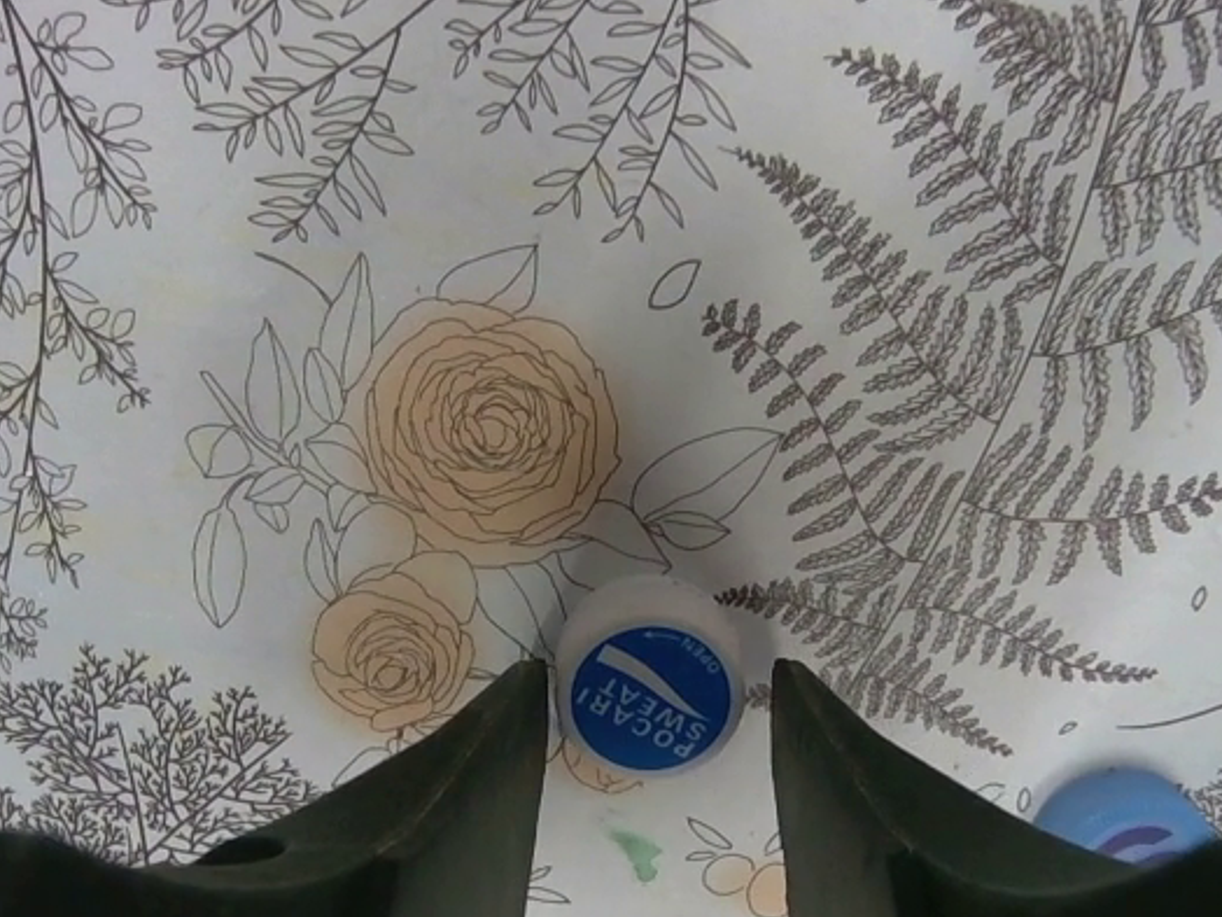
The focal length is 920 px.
[request] Pretend the robot grabs the blue cap located at [1118, 813] and brings it to the blue label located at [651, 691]. Does the gripper carry it left or right in the frame?
[reply] left
[request] With the gripper camera view in mind, would the blue label be wider than 43 millimeters?
[reply] No
